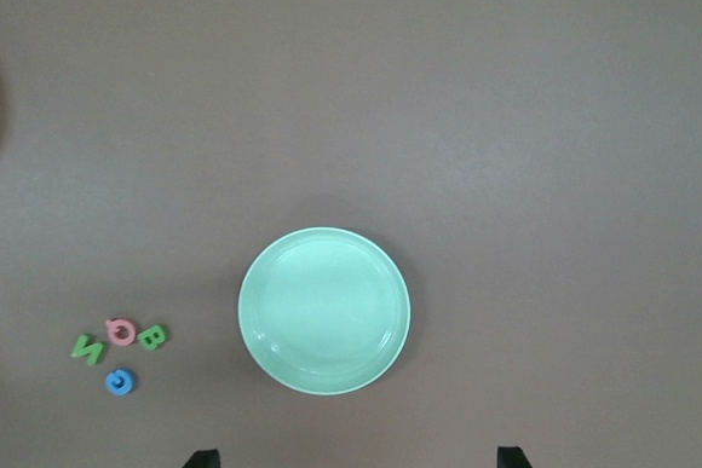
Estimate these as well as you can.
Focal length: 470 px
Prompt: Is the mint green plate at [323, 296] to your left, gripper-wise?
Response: Yes

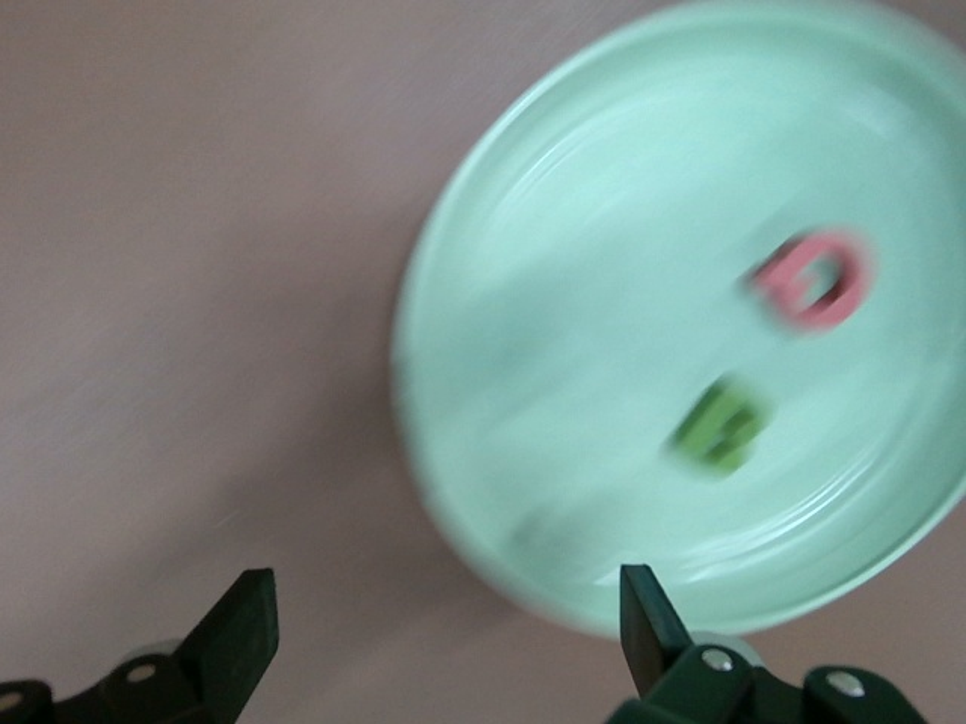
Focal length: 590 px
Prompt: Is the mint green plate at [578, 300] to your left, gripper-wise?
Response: No

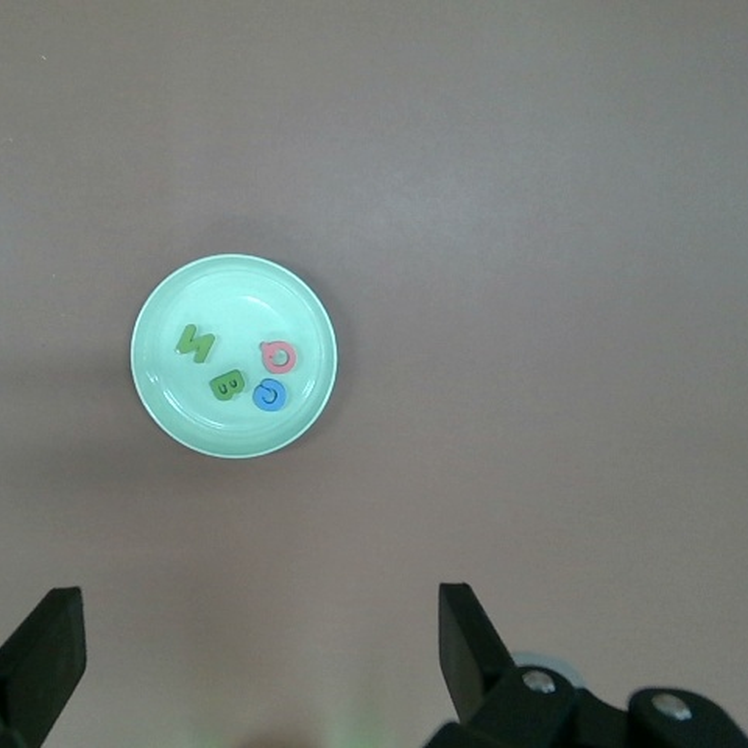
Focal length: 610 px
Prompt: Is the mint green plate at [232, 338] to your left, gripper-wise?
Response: Yes

